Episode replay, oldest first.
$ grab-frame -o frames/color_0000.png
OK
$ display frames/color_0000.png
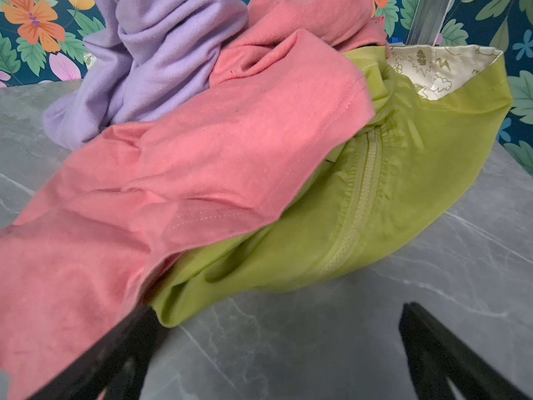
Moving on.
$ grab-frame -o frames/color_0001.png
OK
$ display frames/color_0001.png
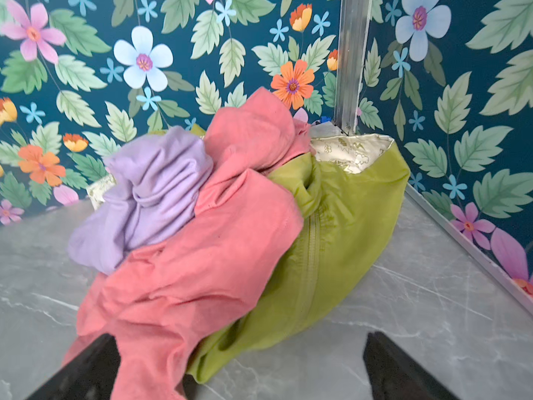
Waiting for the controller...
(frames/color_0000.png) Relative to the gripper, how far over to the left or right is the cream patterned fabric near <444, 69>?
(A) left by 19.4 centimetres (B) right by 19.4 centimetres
B
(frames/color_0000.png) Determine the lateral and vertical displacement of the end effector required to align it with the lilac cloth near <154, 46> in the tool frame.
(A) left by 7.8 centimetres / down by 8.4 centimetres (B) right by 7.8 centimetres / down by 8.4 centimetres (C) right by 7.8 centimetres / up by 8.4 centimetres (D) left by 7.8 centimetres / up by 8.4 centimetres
D
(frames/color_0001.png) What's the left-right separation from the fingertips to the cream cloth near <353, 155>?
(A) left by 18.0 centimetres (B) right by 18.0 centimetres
B
